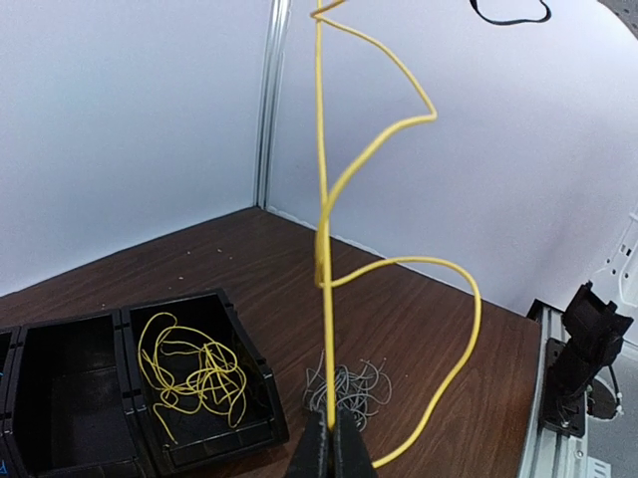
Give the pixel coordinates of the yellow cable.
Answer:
(325,210)

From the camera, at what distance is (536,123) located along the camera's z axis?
473mm

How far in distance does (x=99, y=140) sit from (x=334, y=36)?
0.520 meters

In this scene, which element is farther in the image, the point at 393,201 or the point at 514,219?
the point at 393,201

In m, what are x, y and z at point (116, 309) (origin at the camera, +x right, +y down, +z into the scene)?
(-0.224, 0.064, 0.305)

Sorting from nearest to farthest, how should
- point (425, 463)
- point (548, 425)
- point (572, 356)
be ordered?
point (425, 463)
point (548, 425)
point (572, 356)

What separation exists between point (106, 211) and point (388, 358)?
1.798 ft

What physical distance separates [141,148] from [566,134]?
0.766m

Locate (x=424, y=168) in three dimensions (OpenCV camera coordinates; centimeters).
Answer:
(18.8, -15.6, 62.2)

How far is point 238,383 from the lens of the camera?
319mm

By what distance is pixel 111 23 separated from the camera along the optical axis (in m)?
0.396

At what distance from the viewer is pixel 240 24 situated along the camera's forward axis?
61.3 centimetres

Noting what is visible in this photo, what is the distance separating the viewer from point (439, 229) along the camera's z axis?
2.099ft

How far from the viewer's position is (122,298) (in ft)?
1.441

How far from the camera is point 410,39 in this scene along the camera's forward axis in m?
0.547

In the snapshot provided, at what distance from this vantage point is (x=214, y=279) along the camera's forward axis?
52.3 centimetres

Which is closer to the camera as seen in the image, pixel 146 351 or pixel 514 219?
pixel 146 351

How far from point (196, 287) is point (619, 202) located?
724 millimetres
